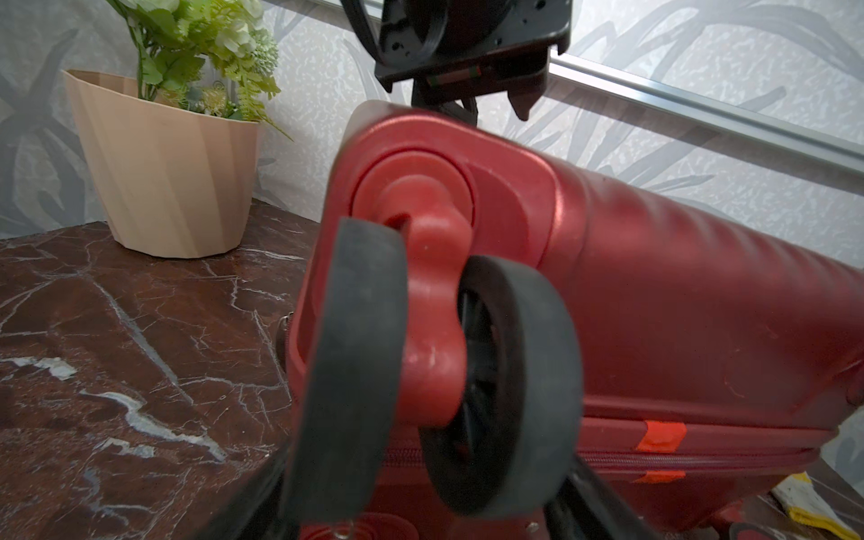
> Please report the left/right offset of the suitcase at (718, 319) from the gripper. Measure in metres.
right: 0.143 metres
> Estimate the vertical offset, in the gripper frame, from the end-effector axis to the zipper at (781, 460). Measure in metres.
down: 0.117 metres
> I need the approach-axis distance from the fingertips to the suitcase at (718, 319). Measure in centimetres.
6.1 centimetres
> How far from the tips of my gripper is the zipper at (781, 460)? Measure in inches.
11.3 inches
